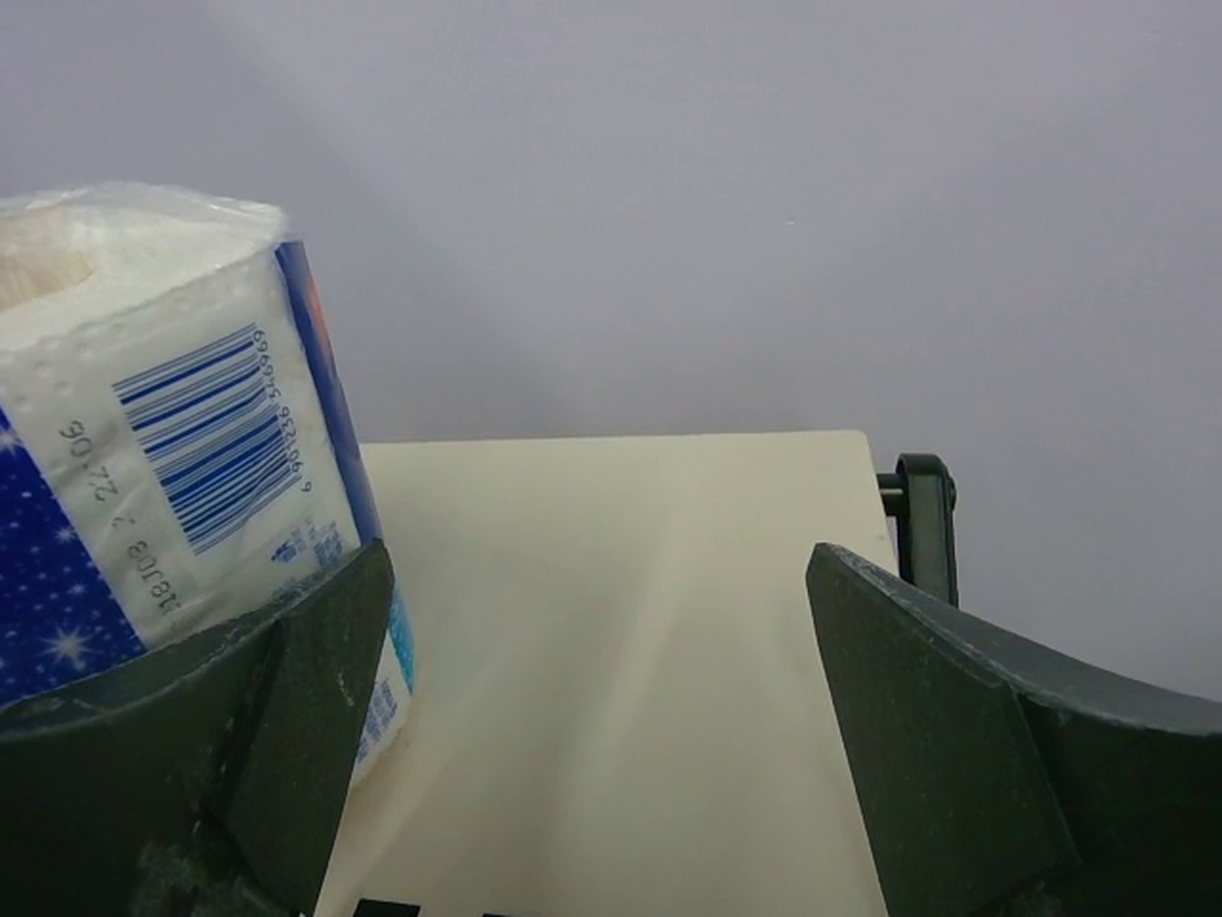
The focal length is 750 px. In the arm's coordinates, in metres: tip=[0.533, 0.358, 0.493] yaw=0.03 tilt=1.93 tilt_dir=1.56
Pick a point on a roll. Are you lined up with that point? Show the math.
Roll: pixel (184, 482)
Where the gripper would land if lowered straight down: (617, 702)
Gap right in the image ≈ -0.056 m
Gap up in the image ≈ -0.027 m (as if seen from straight overhead; perspective puts the point's pixel above the landing spot)
Image right, in the arm's axes = (cos(yaw), sin(yaw)) = (cos(0.03), sin(0.03)) = (1.000, 0.030)
Image up, in the arm's axes = (-sin(yaw), cos(yaw)) = (-0.030, 1.000)
Move = gap right × image right + gap up × image up = -0.056 × (1.000, 0.030) + (-0.027) × (-0.030, 1.000) = (-0.055, -0.029) m
Target = tip + move = (0.533, 0.358) + (-0.055, -0.029) = (0.478, 0.329) m
Distance to move = √((-0.055)² + (-0.029)²) = 0.062 m
Lined up (within 0.02 m)? 0.062 ≥ 0.02, so no
